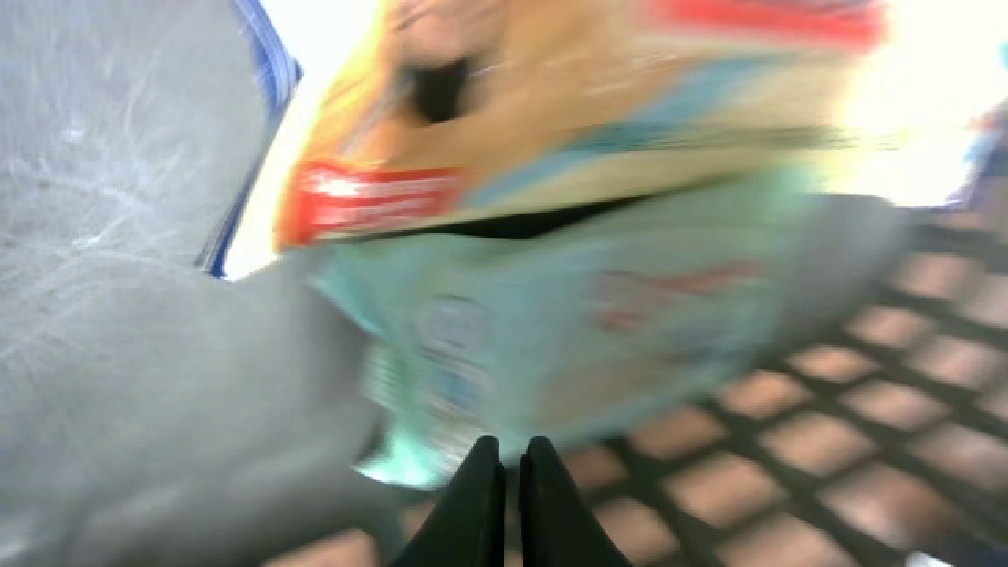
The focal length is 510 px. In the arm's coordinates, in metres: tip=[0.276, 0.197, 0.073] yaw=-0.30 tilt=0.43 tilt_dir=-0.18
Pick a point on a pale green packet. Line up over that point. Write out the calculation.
Pale green packet: pixel (515, 367)
Spot straight below the gripper: (448, 376)
Offset right in the image ~ 0.017 m
Offset up in the image ~ 0.000 m
Image right, in the arm's axes = (cos(yaw), sin(yaw)) = (cos(-0.30), sin(-0.30)) = (0.955, -0.296)
Image up, in the arm's axes = (-sin(yaw), cos(yaw)) = (0.296, 0.955)
Move = offset right * image right + offset up * image up = 0.017 * (0.955, -0.296) + 0.000 * (0.296, 0.955) = (0.016, -0.005) m
Target = tip + move = (0.276, 0.197) + (0.016, -0.005) = (0.292, 0.192) m
Length of the move = sqrt(0.016**2 + (-0.005)**2) = 0.017 m
Lined up to begin with (within 0.02 m)? 0.017 < 0.02, so yes
